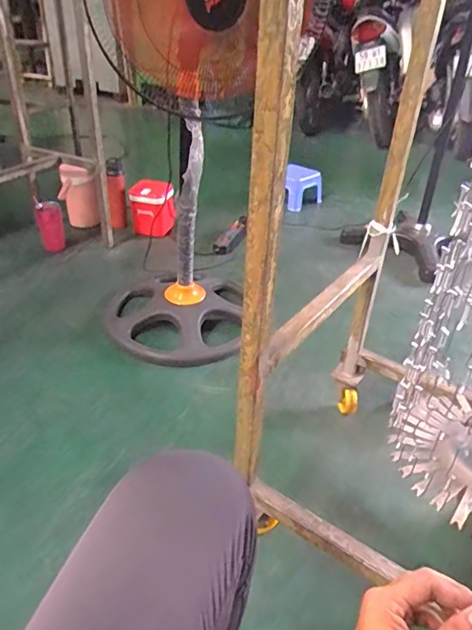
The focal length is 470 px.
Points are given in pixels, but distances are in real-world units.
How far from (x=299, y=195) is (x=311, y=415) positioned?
4.199 feet

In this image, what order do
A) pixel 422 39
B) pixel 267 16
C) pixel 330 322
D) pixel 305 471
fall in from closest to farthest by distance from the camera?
pixel 267 16, pixel 422 39, pixel 305 471, pixel 330 322

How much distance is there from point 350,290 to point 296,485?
419 millimetres

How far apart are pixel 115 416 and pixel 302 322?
584 mm

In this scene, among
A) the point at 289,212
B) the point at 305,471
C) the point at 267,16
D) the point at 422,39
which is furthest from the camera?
the point at 289,212

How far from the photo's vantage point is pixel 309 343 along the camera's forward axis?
4.233 ft

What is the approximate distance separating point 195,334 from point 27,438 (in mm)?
508

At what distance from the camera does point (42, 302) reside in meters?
1.455

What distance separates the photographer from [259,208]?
519mm

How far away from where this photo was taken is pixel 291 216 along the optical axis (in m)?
2.054

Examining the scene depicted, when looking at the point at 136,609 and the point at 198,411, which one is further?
the point at 198,411

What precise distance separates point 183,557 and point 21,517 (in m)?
0.648

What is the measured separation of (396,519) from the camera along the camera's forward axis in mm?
927

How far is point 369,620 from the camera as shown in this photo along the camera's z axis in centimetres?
37.1

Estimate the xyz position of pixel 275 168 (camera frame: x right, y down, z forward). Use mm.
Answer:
(42, -153, 490)

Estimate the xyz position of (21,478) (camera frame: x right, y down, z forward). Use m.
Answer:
(-0.434, 0.330, 0.953)

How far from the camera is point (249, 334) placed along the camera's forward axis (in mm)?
622

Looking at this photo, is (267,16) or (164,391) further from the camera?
(164,391)

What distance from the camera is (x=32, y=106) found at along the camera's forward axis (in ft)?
7.630

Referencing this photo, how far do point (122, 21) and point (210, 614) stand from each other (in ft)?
3.227

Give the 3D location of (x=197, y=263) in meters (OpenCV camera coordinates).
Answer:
(-0.142, -0.189, 1.725)

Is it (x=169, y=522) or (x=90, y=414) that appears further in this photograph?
(x=90, y=414)

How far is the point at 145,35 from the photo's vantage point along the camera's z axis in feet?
3.199
